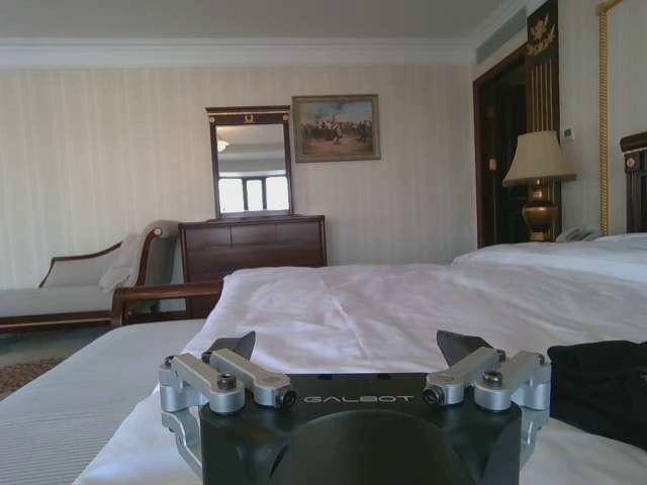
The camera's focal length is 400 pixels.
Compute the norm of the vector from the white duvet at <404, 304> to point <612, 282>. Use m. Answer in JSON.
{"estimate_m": 0.59}
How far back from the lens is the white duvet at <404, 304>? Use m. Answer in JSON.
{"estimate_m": 0.89}
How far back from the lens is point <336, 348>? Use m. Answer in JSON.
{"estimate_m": 0.61}
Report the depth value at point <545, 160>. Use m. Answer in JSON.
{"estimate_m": 2.47}
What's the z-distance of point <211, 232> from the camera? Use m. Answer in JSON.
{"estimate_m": 3.15}
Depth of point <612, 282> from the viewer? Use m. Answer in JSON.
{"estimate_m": 1.04}
